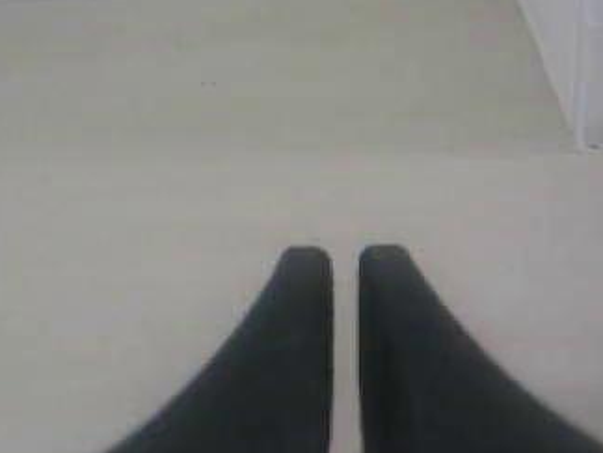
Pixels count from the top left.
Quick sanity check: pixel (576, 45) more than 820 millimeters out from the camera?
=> no
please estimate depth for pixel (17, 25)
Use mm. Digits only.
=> 631
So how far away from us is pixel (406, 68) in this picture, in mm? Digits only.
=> 532
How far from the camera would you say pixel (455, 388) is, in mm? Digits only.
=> 82
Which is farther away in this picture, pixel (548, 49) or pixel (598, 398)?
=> pixel (548, 49)
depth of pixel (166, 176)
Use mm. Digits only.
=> 472
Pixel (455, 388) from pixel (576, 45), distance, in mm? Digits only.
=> 380
